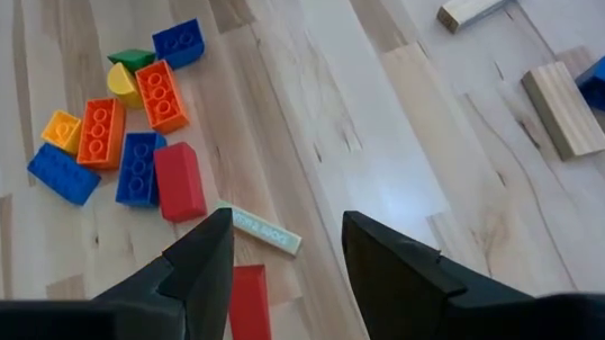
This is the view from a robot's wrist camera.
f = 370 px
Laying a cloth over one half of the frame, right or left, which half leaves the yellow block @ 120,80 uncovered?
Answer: Right.
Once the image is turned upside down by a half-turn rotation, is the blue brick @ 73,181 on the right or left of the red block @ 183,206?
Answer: Right.
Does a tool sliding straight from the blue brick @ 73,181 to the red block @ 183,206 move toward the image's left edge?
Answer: No.
